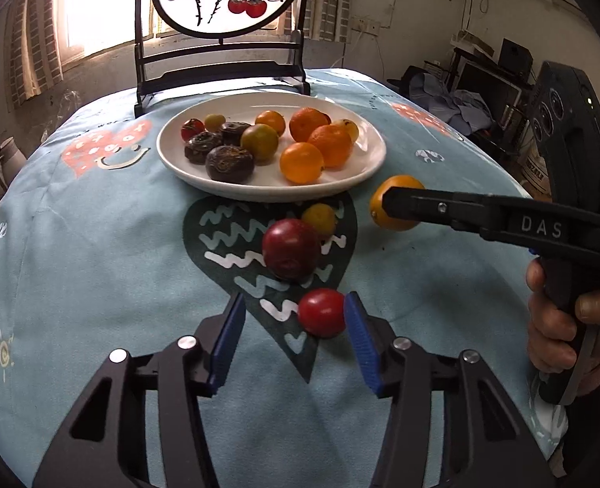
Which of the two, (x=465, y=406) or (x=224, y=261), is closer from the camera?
(x=465, y=406)

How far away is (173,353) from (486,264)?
254 millimetres

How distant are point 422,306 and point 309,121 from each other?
0.214 metres

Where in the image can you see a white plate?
(199, 172)

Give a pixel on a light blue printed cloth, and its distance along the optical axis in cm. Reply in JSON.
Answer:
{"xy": [96, 240], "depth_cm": 15.3}

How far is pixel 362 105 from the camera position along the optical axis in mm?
402

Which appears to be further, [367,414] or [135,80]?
[135,80]

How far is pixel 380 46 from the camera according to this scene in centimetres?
96.8

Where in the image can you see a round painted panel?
(220,12)

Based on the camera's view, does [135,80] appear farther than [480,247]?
Yes

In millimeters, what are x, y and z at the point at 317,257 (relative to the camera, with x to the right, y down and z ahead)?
(11, 9, 155)

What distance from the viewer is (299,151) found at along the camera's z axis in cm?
19.7

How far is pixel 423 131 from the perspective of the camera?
35.7 cm

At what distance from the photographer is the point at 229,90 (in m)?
0.418

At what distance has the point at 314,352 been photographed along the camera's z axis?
133 millimetres

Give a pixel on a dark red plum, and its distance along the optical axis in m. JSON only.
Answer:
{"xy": [291, 249], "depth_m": 0.145}

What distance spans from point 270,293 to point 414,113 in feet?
1.565

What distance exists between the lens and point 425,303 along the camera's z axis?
16.0 cm

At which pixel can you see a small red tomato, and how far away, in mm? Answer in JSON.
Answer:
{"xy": [320, 312], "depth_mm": 128}

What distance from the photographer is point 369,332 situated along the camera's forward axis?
0.085 meters

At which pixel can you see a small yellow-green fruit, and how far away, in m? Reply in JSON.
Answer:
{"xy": [320, 216], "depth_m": 0.177}

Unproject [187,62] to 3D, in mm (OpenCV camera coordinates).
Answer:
(-485, -784, 751)

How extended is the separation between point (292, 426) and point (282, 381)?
0.028 m
